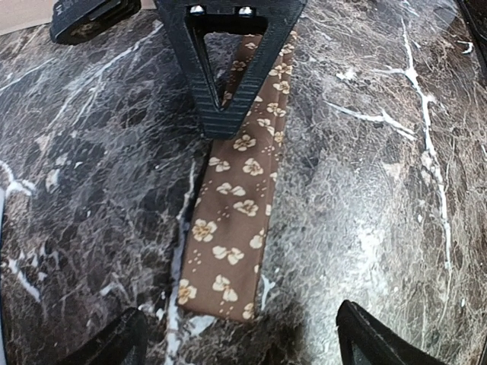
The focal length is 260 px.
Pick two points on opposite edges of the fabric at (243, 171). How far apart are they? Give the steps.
True size ≈ 3.5 cm
Edge pixels: (208, 166), (276, 177)
Apparent size = √((276 - 208)² + (177 - 166)²) = 69 px
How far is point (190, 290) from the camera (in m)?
0.103
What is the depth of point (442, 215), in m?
0.137
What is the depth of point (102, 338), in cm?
6.7
